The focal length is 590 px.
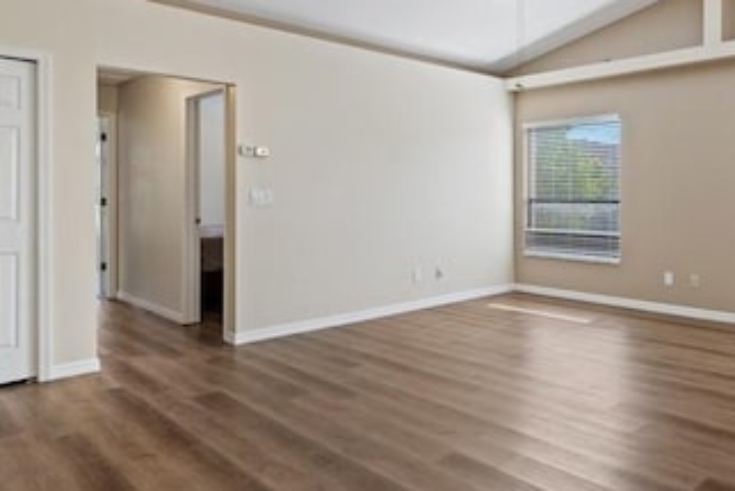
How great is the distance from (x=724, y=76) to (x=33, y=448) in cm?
578

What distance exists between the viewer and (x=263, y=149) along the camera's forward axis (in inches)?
209

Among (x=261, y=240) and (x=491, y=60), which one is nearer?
(x=261, y=240)

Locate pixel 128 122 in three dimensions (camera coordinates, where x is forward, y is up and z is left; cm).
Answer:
(733, 144, 258)

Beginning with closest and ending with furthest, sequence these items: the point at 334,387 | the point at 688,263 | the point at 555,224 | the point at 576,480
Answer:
1. the point at 576,480
2. the point at 334,387
3. the point at 688,263
4. the point at 555,224

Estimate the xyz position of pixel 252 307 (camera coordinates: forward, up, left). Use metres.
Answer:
(5.36, -0.49, 0.89)

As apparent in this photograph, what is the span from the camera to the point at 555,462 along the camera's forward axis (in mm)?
2707

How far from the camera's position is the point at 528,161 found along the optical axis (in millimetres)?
7121

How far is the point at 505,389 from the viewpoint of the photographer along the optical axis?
3.74 meters

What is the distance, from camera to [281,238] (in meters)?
5.49

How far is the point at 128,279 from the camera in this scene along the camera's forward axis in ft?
24.6

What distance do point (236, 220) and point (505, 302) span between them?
3063mm

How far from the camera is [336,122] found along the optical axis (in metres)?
5.70

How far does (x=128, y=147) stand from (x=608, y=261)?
559cm

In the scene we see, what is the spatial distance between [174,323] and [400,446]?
12.5 ft

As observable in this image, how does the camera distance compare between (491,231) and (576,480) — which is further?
(491,231)

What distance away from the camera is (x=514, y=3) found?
5.43 meters

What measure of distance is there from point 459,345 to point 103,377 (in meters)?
2.51

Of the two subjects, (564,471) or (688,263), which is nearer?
(564,471)

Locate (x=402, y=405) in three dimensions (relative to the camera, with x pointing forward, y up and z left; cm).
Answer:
(362, -94, -25)

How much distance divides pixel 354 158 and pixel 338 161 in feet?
0.59

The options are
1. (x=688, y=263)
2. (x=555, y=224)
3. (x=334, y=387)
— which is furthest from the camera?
(x=555, y=224)

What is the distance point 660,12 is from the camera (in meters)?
5.59
